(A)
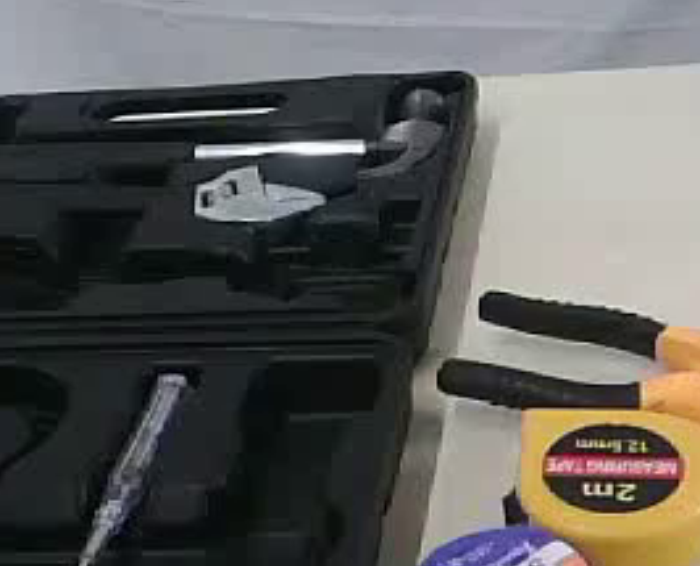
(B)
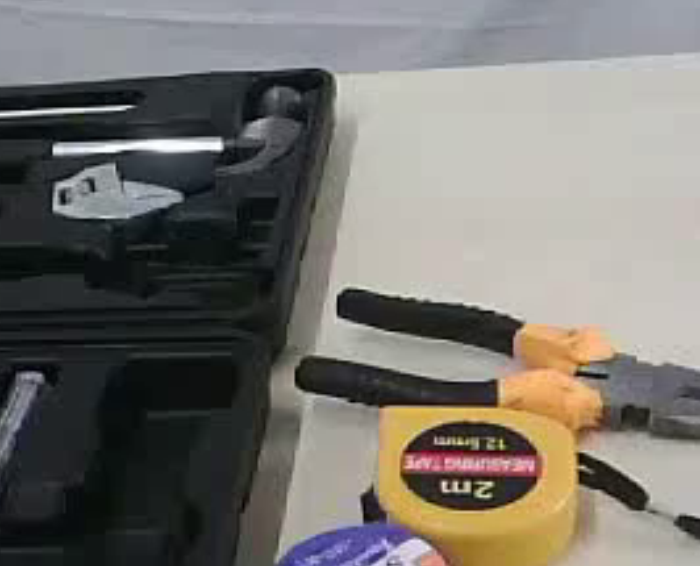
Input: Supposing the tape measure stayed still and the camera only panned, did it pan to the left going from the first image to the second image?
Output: No
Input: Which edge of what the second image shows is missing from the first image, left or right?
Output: Right
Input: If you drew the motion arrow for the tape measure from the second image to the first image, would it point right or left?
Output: Right
